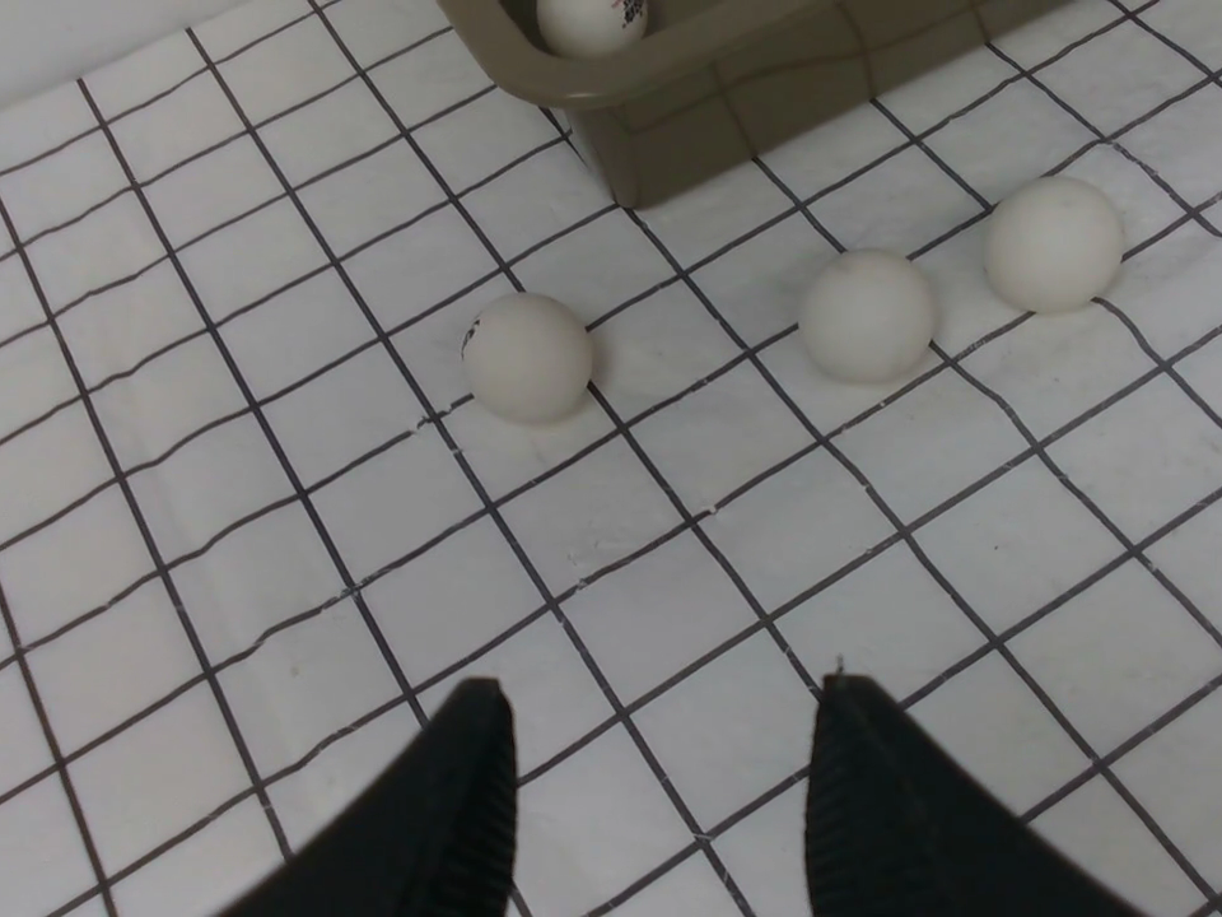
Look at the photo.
Prompt: How far should the jaws open to grab the ball at (x=1057, y=240)? Measure in centimetres. Number only.
Response: 4.0

